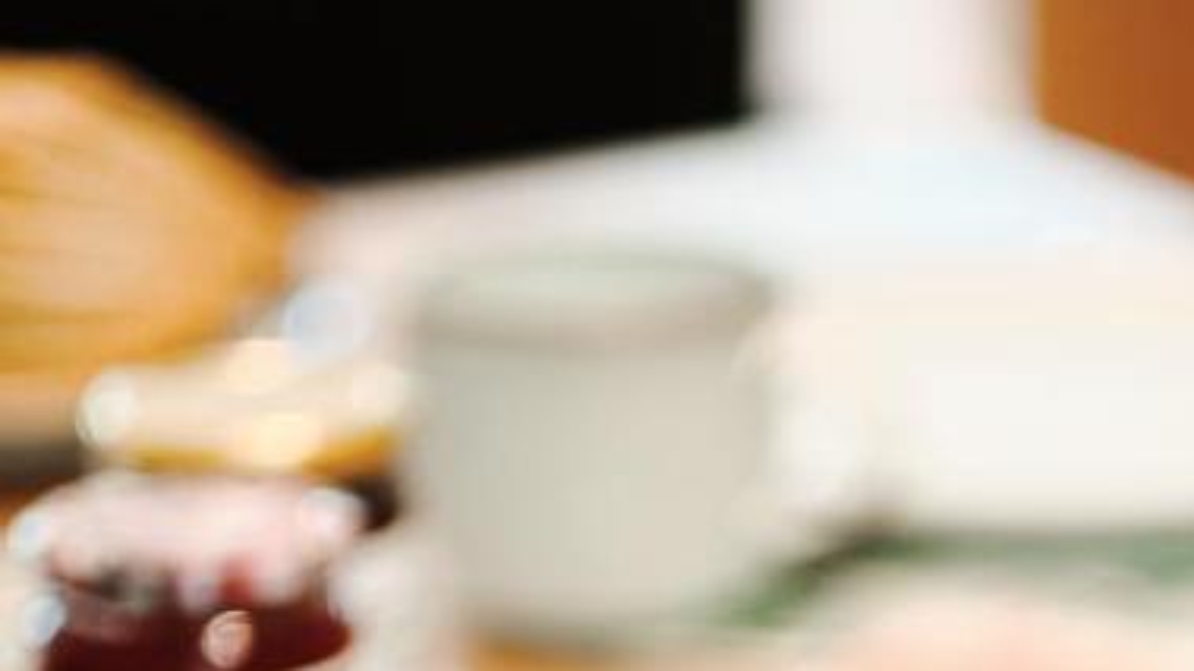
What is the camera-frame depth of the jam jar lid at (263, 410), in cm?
147.7
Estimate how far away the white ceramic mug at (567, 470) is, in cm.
154.8
